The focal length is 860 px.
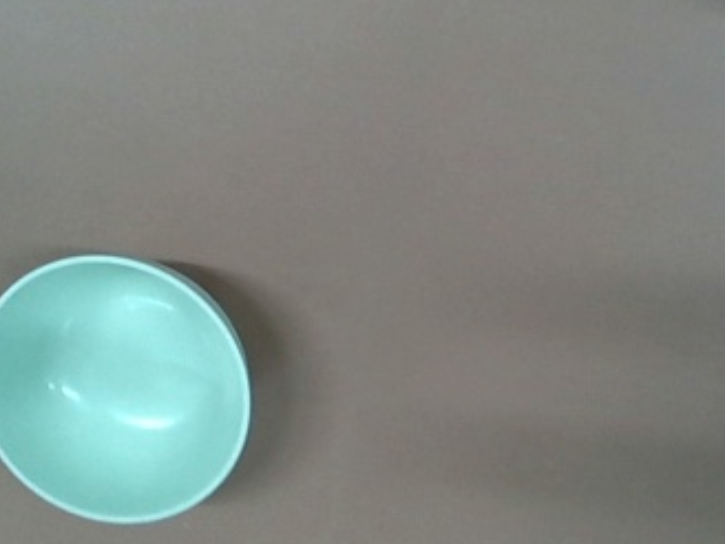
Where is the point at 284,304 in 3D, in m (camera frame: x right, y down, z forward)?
(-0.040, 0.017, 0.443)

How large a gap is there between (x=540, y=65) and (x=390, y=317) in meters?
0.144

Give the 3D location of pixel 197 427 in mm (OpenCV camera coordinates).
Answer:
(-87, 82, 449)

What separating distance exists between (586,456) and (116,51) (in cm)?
31.6

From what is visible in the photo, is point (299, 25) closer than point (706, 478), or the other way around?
point (299, 25)

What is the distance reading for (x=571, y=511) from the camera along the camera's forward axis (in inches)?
17.96

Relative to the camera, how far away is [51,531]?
0.485m

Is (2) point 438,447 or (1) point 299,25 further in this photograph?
(2) point 438,447

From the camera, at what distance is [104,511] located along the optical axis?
431 mm

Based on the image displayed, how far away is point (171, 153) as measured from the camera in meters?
0.429

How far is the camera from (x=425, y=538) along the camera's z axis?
467mm

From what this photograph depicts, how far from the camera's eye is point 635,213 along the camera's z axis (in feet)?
1.370

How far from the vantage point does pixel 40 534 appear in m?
0.486

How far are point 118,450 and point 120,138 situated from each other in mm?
164

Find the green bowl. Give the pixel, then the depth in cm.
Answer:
[111, 388], 45.5 cm

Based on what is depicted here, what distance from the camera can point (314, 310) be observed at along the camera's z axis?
44.2 centimetres

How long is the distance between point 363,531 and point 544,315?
6.16 inches
